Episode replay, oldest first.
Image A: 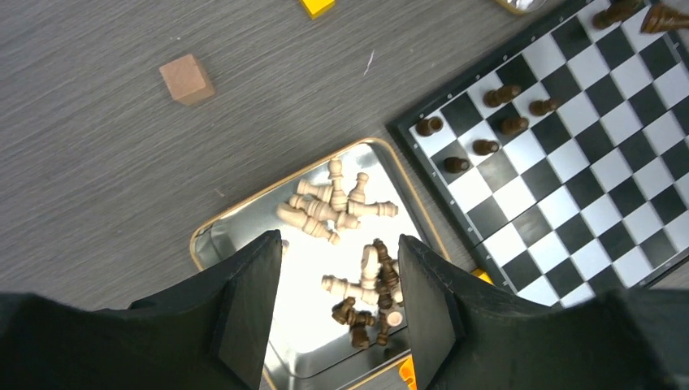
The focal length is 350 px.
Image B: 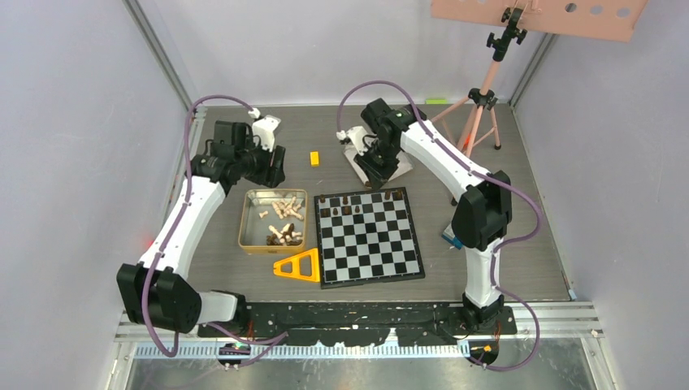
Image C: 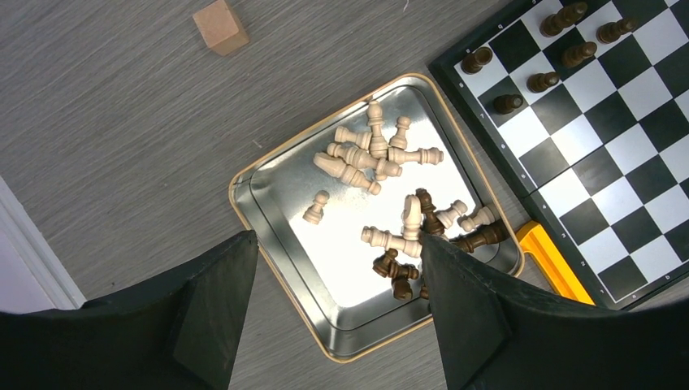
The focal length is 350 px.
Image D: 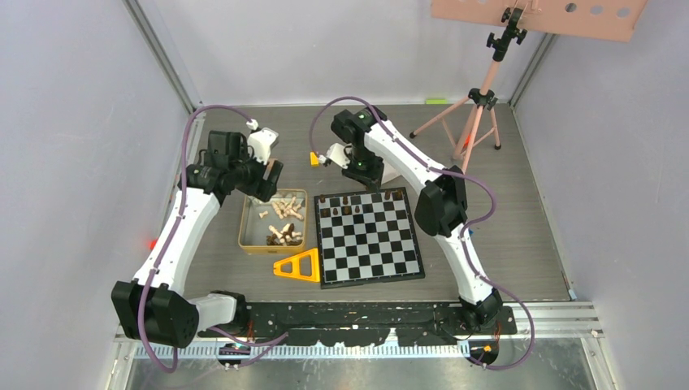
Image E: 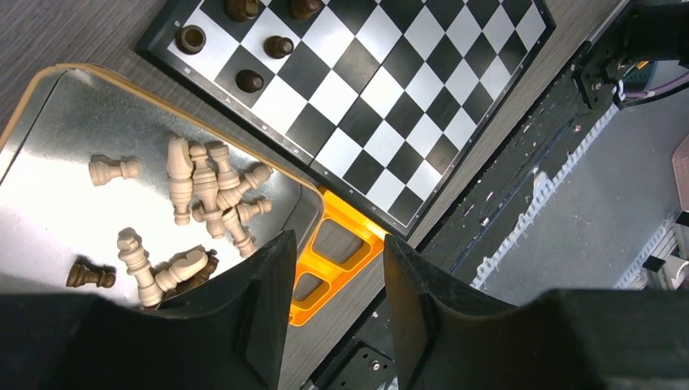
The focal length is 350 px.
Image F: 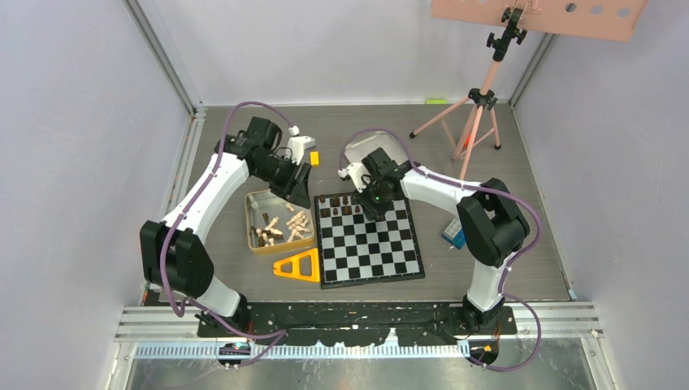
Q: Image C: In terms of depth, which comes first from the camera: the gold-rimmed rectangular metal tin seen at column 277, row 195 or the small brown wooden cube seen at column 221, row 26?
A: It's the small brown wooden cube.
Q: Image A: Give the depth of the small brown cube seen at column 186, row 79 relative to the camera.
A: About 29.4 cm from the camera.
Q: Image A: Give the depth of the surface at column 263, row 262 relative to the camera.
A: Roughly 11.7 cm.
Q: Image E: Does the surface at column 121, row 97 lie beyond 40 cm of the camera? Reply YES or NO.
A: NO
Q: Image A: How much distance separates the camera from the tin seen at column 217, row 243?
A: It's about 33.2 cm away.
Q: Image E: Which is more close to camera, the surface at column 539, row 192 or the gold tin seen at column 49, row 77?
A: The gold tin seen at column 49, row 77 is the nearer one.
